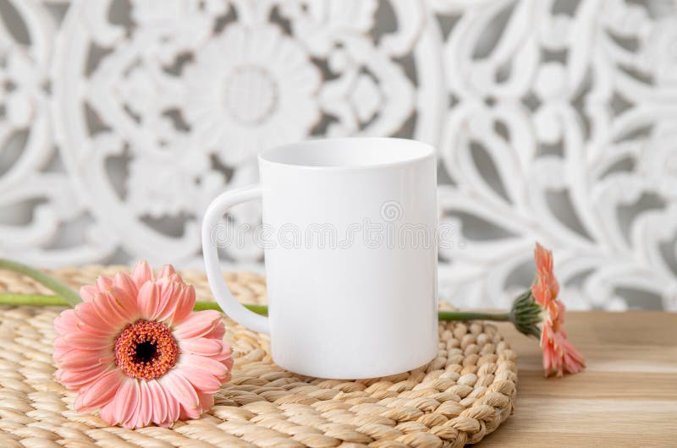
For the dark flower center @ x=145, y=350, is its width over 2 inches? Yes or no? No.
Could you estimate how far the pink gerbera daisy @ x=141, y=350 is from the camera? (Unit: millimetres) About 528 millimetres.
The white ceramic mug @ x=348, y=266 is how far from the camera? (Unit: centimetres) Estimated at 53.5 centimetres.
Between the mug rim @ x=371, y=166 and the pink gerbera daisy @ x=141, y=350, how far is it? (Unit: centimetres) Straight line: 12.7 centimetres.
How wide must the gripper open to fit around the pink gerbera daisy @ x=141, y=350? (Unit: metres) 0.077 metres, roughly.
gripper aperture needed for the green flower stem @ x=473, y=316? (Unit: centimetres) Close to 0.4 centimetres.
